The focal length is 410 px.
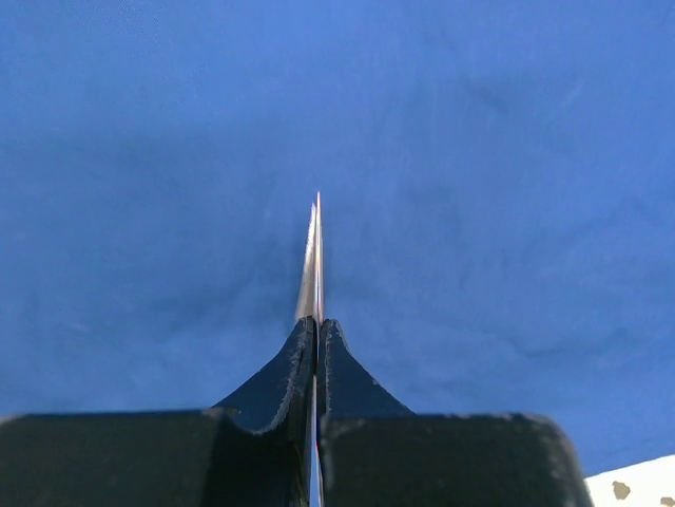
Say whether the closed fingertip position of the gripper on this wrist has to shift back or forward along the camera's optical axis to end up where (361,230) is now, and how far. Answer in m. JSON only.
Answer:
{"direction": "forward", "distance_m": 0.032}

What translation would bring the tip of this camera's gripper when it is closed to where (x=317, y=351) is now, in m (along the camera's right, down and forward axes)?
(0.001, 0.002, -0.035)

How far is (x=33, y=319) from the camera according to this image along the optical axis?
179 millimetres

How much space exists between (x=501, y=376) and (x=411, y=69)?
15.5 cm

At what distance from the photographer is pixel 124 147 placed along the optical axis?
0.16 metres

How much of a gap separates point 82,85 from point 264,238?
8.8 centimetres

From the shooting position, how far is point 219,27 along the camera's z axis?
150 mm

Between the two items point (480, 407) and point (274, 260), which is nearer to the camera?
point (274, 260)

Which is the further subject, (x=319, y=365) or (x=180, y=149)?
(x=180, y=149)

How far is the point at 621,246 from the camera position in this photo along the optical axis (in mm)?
194

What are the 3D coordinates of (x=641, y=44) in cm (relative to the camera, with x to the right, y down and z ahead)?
(12.1, -8.6, 16.5)

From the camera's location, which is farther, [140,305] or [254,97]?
[140,305]

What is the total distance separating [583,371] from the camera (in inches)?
8.49

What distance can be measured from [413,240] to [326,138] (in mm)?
58

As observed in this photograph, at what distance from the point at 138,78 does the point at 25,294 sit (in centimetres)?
10.5

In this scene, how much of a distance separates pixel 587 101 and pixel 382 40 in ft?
0.30

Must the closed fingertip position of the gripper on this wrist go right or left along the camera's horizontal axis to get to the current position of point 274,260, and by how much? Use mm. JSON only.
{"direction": "left", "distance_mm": 22}

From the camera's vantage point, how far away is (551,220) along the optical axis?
0.19 metres

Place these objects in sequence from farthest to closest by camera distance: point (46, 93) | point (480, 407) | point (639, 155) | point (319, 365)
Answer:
point (480, 407), point (639, 155), point (46, 93), point (319, 365)

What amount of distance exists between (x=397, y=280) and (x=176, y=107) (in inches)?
4.58

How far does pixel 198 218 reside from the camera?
0.17 metres

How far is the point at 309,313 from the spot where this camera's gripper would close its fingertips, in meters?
0.04

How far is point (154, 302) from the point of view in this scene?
18.1 cm

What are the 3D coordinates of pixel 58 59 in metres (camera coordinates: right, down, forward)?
(-0.104, -0.072, 0.148)

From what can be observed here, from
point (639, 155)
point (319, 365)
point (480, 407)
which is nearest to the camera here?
point (319, 365)

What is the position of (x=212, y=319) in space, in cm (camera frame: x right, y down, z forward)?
(-6.0, 2.8, 18.6)

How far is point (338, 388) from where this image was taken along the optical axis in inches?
3.35
